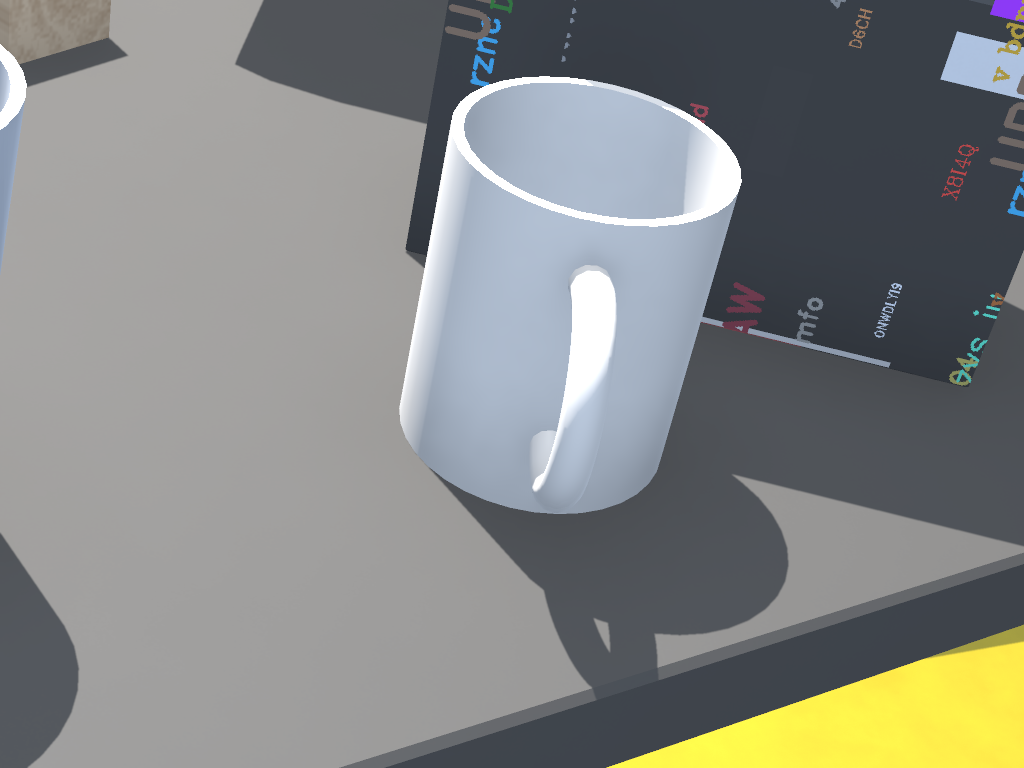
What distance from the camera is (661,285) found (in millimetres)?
420

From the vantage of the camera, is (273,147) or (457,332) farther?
(273,147)

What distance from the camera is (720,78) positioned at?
49.4 centimetres

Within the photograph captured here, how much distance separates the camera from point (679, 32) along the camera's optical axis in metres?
0.49

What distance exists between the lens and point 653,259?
16.29 inches

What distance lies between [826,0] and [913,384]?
4.70 inches

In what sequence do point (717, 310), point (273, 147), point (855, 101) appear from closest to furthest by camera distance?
point (855, 101), point (717, 310), point (273, 147)

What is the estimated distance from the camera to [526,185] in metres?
0.47

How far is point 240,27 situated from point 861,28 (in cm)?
24.8

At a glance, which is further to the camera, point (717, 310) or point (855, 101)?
point (717, 310)

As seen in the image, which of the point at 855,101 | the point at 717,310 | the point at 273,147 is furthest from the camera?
the point at 273,147

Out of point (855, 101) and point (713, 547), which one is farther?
point (855, 101)

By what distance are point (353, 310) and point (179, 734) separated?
16.6cm

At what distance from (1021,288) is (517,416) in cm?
22.6

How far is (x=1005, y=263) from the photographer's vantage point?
511 mm

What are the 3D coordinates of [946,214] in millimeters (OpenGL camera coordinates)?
(120, 47, -505)

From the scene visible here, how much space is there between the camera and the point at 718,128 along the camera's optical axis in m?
0.50

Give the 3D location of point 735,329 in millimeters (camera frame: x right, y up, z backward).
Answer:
(66, 16, -537)

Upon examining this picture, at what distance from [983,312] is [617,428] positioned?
137mm

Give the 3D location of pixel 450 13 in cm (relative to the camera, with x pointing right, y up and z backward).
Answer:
(-1.7, 10.0, -49.6)

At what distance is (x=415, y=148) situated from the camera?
0.59 meters

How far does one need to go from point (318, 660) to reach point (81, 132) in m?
0.23

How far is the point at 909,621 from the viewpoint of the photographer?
0.46m
